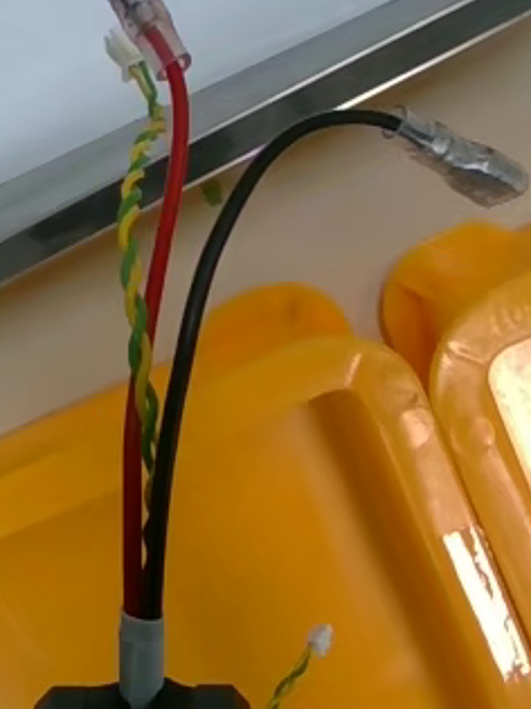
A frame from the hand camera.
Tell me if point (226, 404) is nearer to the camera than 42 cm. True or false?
true

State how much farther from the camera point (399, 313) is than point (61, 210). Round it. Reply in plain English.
5 cm.

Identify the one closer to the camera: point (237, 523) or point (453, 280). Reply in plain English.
Point (453, 280), I think.

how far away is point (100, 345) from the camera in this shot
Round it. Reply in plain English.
About 28 cm.

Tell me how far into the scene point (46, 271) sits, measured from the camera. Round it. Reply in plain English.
27 cm or so.

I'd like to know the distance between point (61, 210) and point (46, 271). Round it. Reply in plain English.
Around 4 cm, point to point.

